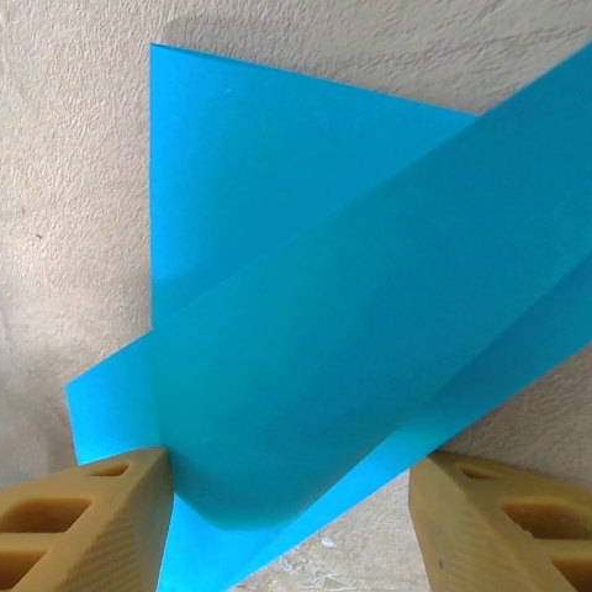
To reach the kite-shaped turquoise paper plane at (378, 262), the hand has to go right.
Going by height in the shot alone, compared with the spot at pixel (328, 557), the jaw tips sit higher.
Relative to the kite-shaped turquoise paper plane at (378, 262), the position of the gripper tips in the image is lower.
